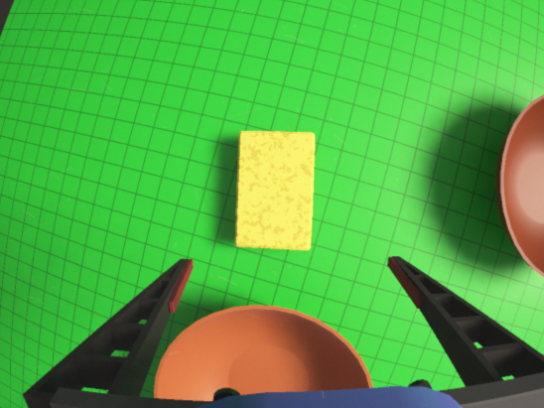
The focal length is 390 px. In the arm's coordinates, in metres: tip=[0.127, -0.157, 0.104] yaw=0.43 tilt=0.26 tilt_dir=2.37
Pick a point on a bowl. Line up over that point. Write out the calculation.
Bowl: pixel (258, 355)
Where the gripper would land: (298, 232)
Gap right in the image ≈ -0.035 m
Gap up in the image ≈ -0.116 m
Image right, in the arm's axes = (cos(yaw), sin(yaw)) = (cos(0.43), sin(0.43)) = (0.909, 0.417)
Image up, in the arm's axes = (-sin(yaw), cos(yaw)) = (-0.417, 0.909)
Move = gap right × image right + gap up × image up = -0.035 × (0.909, 0.417) + (-0.116) × (-0.417, 0.909) = (0.017, -0.120) m
Target = tip + move = (0.127, -0.157) + (0.017, -0.120) = (0.144, -0.277) m
Distance to move = √(0.017² + (-0.120)²) = 0.121 m
Already lined up (within 0.02 m)? 0.121 ≥ 0.02, so no
